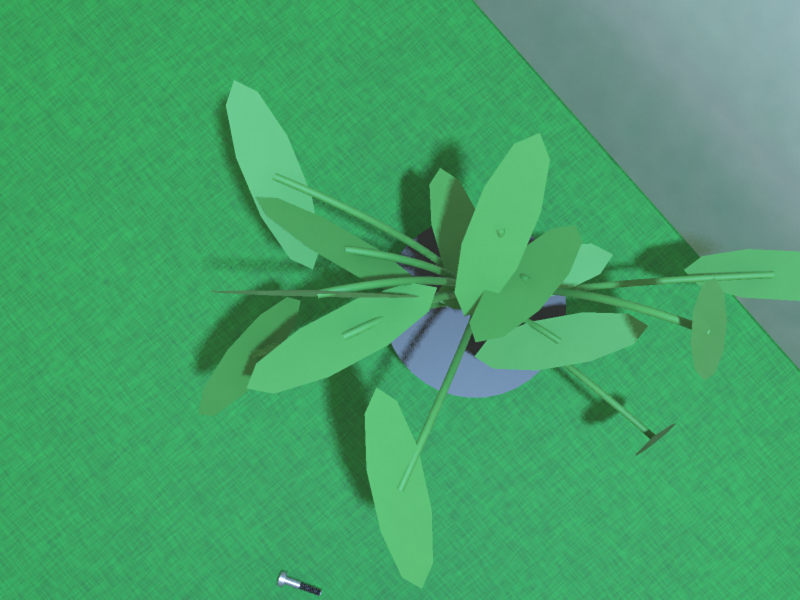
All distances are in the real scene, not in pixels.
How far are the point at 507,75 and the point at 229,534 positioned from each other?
15.26 inches

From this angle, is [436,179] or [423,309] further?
[436,179]

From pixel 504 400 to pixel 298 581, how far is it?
194mm

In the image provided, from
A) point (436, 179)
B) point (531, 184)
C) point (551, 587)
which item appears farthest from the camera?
point (551, 587)

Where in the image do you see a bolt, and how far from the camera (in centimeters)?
(296, 584), 104.8 centimeters

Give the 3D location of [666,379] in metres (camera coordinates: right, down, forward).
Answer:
(0.191, 0.057, 1.070)

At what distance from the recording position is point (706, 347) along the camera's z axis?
0.691m

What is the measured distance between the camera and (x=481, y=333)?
2.241 ft

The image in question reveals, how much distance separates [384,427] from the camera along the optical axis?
68.9cm

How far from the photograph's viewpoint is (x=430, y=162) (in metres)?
1.084

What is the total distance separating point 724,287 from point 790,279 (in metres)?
0.037

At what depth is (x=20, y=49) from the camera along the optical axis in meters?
1.091

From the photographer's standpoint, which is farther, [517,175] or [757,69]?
[757,69]

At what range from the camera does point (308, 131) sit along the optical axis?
1.086 m

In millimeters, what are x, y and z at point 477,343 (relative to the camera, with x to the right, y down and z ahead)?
(50, 28, 965)

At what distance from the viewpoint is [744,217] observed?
4.064 ft

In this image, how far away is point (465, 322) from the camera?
38.05 inches

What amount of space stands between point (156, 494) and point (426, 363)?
235 mm
